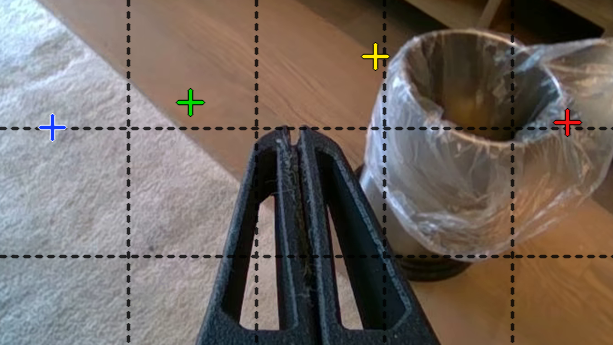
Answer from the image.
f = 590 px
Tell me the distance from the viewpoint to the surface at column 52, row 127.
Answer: 983 millimetres
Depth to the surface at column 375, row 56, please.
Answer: 1212 millimetres
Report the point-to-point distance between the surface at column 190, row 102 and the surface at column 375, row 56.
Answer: 386 millimetres
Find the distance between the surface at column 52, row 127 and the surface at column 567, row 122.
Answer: 778 millimetres
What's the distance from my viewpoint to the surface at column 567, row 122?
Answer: 703 millimetres
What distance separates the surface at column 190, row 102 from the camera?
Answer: 1072 millimetres
